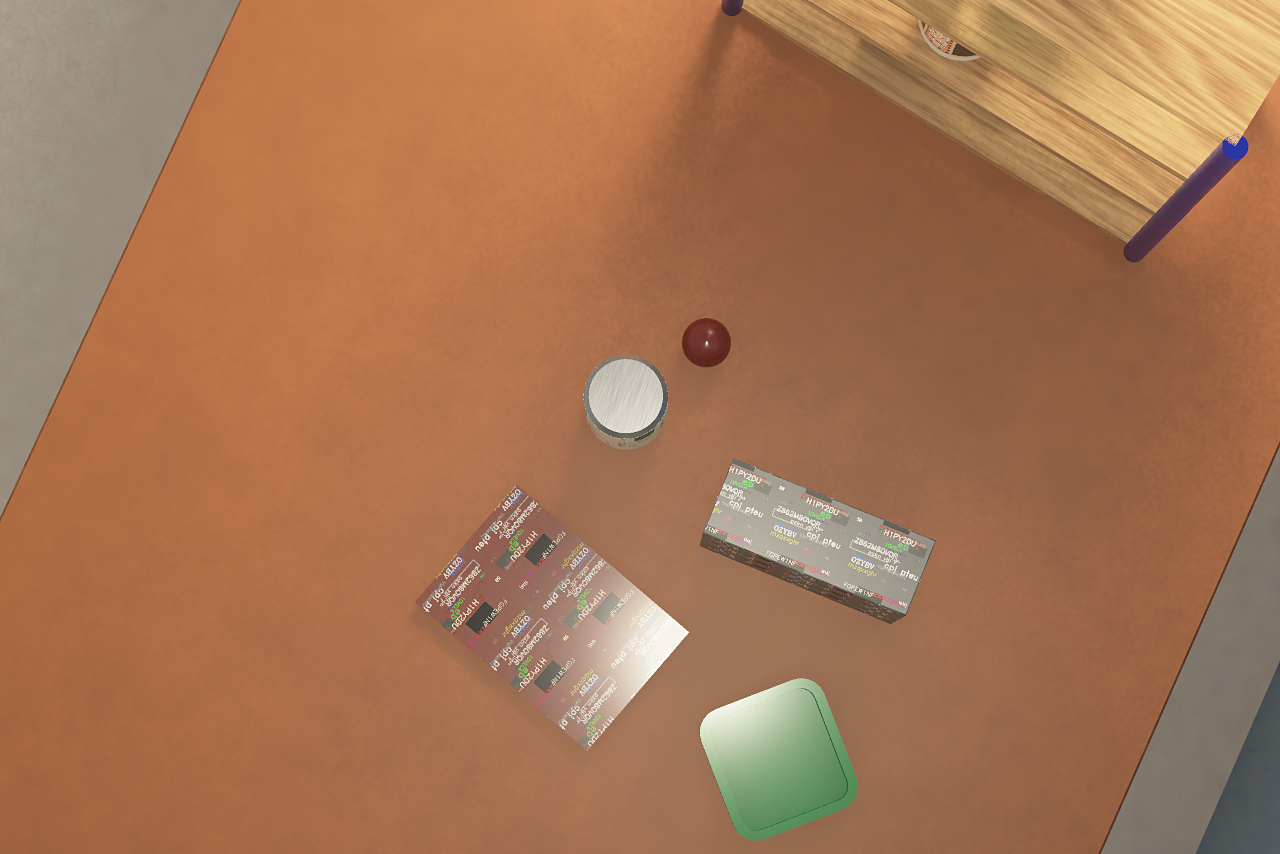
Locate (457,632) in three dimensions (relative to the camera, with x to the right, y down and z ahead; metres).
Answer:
(-0.147, 0.165, 3.315)

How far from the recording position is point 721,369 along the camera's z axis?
3342 mm

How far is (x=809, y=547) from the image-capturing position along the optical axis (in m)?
3.132

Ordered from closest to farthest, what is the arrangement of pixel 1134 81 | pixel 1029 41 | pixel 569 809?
1. pixel 1134 81
2. pixel 1029 41
3. pixel 569 809

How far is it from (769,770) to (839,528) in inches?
10.72

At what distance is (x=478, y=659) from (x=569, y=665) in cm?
7.4

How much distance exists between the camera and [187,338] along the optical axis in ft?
10.973

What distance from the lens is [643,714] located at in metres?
3.320

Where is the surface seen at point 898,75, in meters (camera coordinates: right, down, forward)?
(0.209, -0.285, 3.344)

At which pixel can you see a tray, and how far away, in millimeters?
(778,759), 3314 millimeters

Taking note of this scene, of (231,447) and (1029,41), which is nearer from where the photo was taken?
(1029,41)

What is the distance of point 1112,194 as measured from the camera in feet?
10.944

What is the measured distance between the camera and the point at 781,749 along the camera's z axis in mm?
3314

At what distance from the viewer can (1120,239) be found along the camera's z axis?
10.940 feet

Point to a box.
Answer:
(816, 542)

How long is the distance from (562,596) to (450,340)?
22.7 centimetres

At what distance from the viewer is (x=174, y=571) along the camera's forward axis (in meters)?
3.329

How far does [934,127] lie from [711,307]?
0.233 meters

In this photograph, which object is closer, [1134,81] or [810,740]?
[1134,81]
